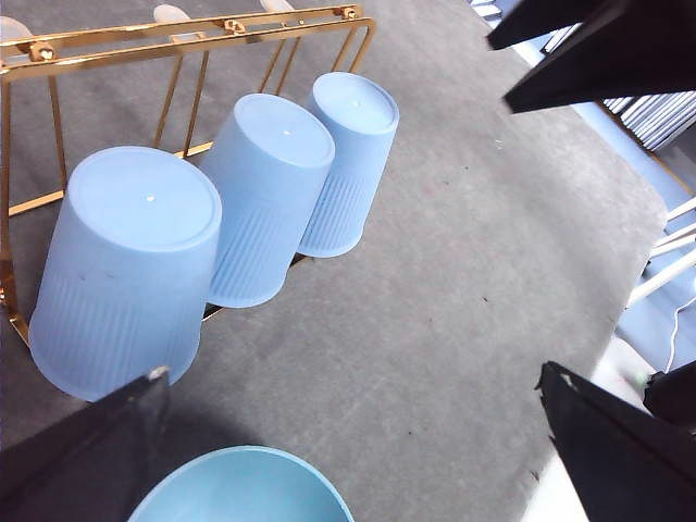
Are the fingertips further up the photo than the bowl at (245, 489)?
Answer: yes
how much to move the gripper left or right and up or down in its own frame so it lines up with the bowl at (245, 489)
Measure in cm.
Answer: left by 6.3, down by 14.5
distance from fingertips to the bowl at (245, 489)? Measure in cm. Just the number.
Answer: 19.2
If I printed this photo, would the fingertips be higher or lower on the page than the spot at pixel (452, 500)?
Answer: higher
